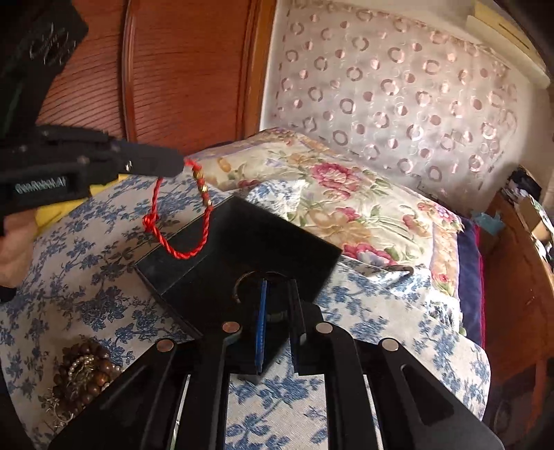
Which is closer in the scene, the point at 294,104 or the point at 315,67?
the point at 315,67

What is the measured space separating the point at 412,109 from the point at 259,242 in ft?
6.130

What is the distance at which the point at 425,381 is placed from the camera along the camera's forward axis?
4.4 centimetres

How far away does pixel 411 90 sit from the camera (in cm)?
117.6

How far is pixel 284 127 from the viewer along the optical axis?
205.1 cm

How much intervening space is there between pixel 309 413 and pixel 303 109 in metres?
2.199

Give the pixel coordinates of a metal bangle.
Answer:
[242, 281]

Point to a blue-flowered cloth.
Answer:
[87, 277]

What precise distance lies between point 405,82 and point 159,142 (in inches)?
71.88

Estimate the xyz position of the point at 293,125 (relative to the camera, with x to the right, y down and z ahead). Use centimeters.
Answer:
(18.1, -111.2, 198.3)

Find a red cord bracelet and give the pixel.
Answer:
(180, 222)

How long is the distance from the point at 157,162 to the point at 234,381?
0.170 m

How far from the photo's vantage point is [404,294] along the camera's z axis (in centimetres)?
45.6

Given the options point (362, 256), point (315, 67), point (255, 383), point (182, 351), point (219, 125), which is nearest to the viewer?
point (182, 351)

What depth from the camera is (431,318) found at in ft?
0.626

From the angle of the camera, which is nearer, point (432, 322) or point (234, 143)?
point (432, 322)

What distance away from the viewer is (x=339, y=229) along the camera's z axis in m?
0.714

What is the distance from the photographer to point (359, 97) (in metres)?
1.475

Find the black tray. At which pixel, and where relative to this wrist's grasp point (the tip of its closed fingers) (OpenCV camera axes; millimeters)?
(242, 239), offset (-37, -30, 102)

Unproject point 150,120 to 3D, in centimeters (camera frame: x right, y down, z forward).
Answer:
(-54.3, -48.7, 70.6)

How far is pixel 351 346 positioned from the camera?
2.61 inches
